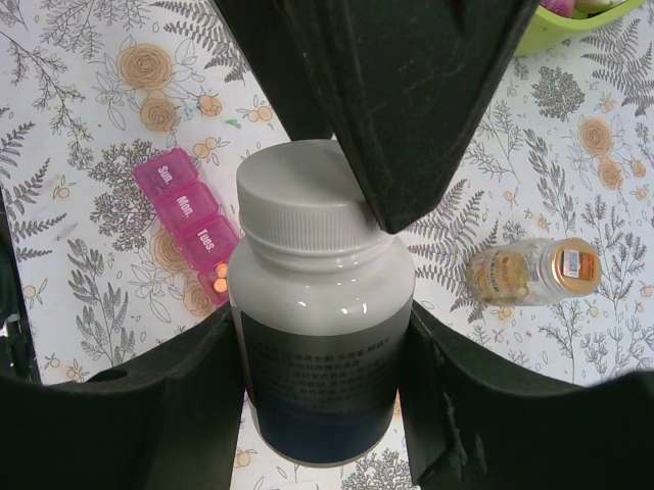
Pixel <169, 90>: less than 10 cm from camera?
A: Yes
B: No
B
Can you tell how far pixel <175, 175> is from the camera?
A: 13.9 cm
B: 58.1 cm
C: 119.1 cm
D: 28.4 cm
D
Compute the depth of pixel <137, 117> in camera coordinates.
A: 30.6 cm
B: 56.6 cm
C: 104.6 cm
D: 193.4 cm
A
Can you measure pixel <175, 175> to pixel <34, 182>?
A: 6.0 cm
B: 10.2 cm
B
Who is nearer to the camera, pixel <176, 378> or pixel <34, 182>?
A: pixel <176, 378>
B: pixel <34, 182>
A
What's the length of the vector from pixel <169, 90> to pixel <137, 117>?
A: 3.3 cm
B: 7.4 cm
A
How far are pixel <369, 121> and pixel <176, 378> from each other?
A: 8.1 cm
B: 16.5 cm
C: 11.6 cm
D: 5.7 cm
D
